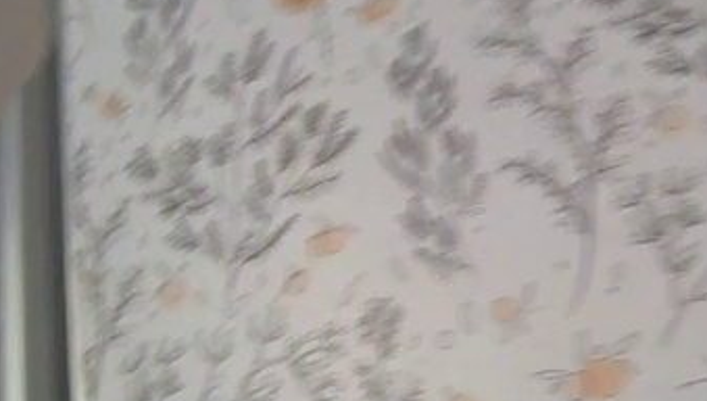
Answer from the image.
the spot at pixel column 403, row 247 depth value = 0.33m
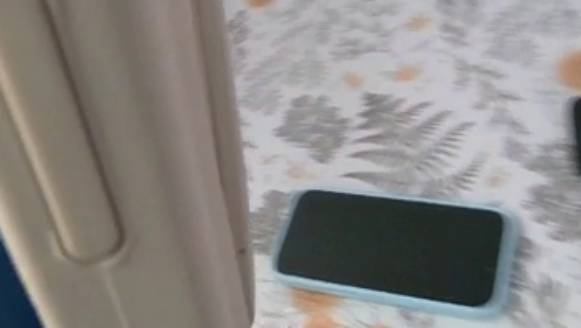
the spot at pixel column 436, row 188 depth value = 0.50m
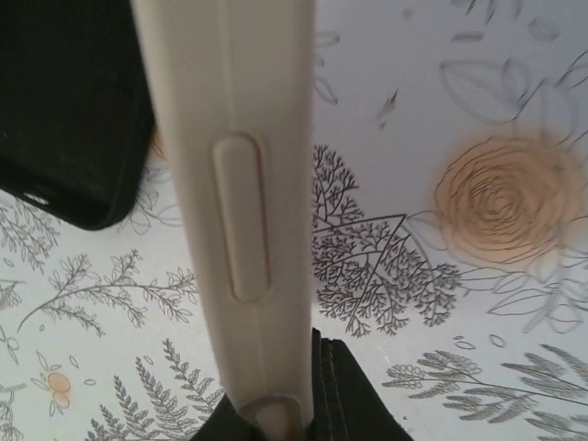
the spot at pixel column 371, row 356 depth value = 0.14m
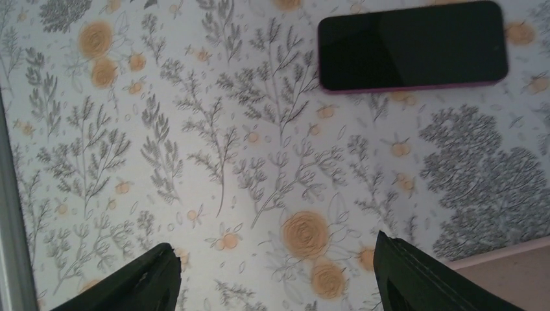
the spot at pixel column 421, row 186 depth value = 0.22m
